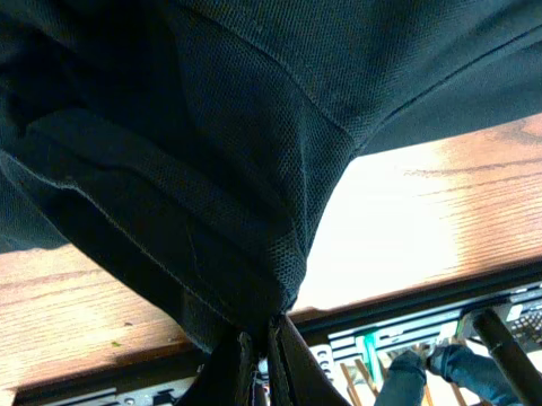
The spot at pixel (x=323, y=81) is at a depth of 5.7 inches.
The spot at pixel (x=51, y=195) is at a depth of 5.6 inches.
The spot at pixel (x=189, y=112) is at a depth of 5.5 inches.
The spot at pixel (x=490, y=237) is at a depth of 12.3 inches.
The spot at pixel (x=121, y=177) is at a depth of 4.7 inches.
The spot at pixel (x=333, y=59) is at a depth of 5.6 inches.
